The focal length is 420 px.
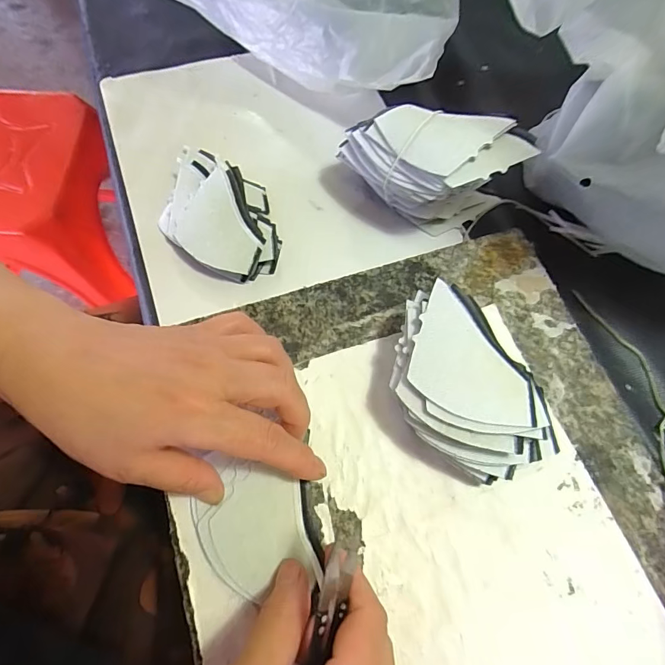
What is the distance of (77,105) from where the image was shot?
719 millimetres

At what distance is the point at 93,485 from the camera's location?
0.366 meters

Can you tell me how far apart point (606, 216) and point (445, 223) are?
11.7 cm

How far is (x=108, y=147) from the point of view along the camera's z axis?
0.392m

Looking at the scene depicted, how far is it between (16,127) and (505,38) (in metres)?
0.791

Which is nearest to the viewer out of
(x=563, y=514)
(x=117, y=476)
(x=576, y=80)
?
(x=117, y=476)

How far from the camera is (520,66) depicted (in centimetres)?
43.9

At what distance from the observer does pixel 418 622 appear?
9.18 inches

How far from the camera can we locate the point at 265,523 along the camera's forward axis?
0.779 ft

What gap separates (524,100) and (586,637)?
1.543 ft

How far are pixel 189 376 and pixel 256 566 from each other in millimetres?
116

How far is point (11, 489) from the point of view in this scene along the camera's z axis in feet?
0.957

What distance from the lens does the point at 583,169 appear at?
0.277 meters

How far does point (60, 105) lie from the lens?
2.359 feet

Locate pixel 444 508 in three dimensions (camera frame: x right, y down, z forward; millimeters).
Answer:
(68, 107, 254)

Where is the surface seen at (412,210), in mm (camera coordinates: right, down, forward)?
(66, -100, 344)

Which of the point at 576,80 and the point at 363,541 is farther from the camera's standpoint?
the point at 576,80

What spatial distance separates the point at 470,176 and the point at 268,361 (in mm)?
190

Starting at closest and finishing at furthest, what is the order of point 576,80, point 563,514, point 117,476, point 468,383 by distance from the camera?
point 117,476 → point 468,383 → point 563,514 → point 576,80

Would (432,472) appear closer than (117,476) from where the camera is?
No

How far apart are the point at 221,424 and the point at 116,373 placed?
5.4 cm

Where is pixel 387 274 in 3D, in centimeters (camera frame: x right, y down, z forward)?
(4.1, -4.4, 31.1)

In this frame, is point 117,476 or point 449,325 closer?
point 117,476
